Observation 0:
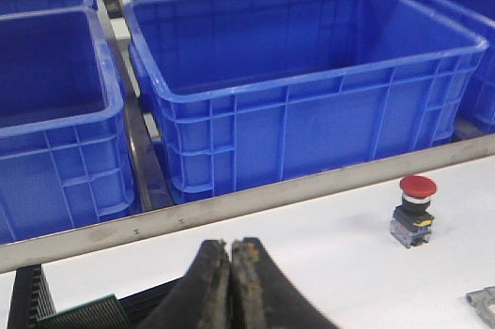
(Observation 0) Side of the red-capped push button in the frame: right.
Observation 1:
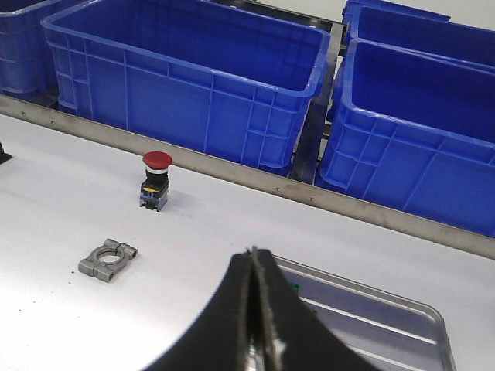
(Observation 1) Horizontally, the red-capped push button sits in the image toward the left.
